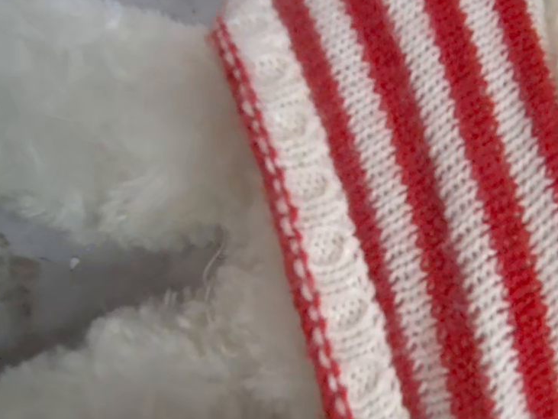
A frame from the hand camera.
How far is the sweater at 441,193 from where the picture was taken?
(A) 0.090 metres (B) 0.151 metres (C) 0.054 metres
(A) 0.090 metres
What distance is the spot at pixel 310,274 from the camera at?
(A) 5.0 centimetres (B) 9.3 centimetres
(B) 9.3 centimetres
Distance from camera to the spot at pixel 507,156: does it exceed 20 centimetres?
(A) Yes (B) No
(B) No
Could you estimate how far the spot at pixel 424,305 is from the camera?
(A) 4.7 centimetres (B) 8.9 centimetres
(B) 8.9 centimetres
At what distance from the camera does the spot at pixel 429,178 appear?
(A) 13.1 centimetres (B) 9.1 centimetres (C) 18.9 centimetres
(B) 9.1 centimetres
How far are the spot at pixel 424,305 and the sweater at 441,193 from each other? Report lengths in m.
0.019 metres
